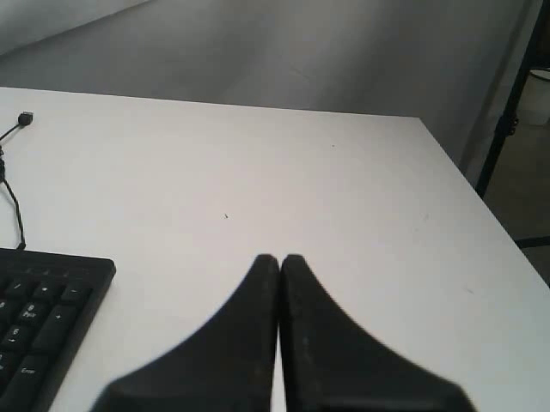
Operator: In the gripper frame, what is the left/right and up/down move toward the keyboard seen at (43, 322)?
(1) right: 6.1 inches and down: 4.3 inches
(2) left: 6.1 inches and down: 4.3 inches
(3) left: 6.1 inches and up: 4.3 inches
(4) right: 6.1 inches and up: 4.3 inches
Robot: 2
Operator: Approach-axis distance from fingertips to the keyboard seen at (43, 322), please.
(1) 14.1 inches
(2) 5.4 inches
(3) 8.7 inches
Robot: 2
